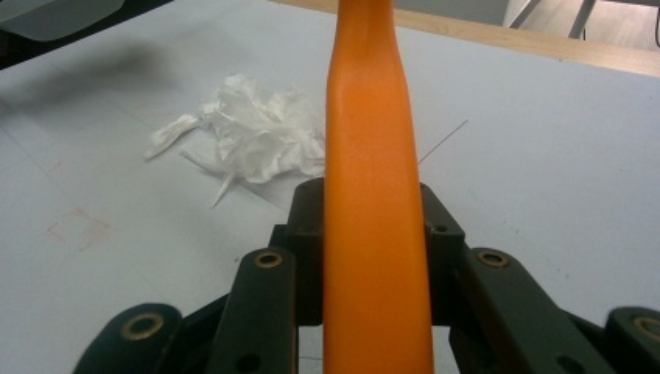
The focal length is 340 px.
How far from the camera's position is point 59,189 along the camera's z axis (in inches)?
11.00

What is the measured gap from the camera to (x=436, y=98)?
1.041 ft

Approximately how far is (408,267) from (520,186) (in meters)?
0.203

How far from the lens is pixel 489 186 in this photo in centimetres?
23.9

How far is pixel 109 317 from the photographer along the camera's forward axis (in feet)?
0.650

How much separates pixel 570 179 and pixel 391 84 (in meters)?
0.210

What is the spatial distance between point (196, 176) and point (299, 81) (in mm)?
155

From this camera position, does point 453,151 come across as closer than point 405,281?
No

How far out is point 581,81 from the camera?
12.34 inches

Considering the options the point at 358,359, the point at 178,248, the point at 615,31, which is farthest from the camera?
the point at 615,31

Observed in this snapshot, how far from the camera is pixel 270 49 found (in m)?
0.420

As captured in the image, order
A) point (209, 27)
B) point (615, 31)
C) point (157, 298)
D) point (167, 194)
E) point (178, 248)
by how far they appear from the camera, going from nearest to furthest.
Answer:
point (157, 298) → point (178, 248) → point (167, 194) → point (209, 27) → point (615, 31)

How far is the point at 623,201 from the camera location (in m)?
0.219

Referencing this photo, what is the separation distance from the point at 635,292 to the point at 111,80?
0.515m

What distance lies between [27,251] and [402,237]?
11.18 inches

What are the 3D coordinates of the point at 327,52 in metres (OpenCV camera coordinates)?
(-0.002, -0.159, 0.401)

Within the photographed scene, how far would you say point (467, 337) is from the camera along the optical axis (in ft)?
0.231

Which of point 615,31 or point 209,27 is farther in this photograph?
point 615,31

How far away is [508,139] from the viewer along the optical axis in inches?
10.60

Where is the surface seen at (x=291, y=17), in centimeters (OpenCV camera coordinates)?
(-5.3, -24.0, 48.0)

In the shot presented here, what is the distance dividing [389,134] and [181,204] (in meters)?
0.214

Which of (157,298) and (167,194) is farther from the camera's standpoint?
(167,194)

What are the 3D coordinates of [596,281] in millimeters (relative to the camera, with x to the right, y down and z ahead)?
(147, 52, 185)
